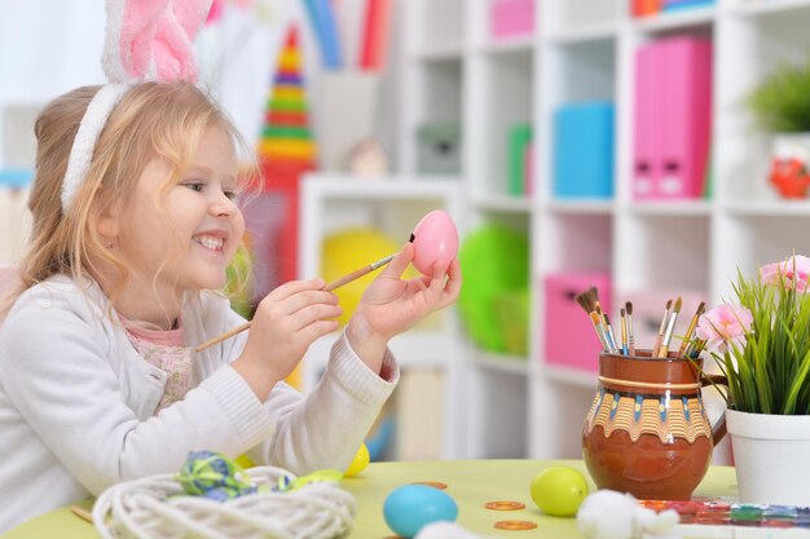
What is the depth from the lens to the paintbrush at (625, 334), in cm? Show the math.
Opposite edges: (623, 308), (626, 355)
Real span across the line of sight ≈ 4.1 cm
Span in the image = sqrt((626 - 623)^2 + (355 - 308)^2) = 47 px
Focal length ≈ 1850 px
Depth = focal length * real span / span in the image = 1850 * 4.1 / 47 = 161.4 cm
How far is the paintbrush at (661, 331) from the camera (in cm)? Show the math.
Opposite edges: (669, 299), (655, 357)
Real span across the line of sight ≈ 5.0 cm
Span in the image = sqrt((669 - 655)^2 + (357 - 299)^2) = 60 px
Depth = focal length * real span / span in the image = 1850 * 5.0 / 60 = 154.2 cm
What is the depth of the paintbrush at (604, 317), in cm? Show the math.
Opposite edges: (589, 289), (616, 353)
Real span across the line of sight ≈ 6.0 cm
Span in the image = sqrt((616 - 589)^2 + (353 - 289)^2) = 69 px
Depth = focal length * real span / span in the image = 1850 * 6.0 / 69 = 160.9 cm
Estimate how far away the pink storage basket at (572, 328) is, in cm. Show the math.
Opposite edges: (577, 271), (577, 370)
Real span across the line of sight ≈ 19.2 cm
Span in the image = 370 - 271 = 99 px
Depth = focal length * real span / span in the image = 1850 * 19.2 / 99 = 358.8 cm
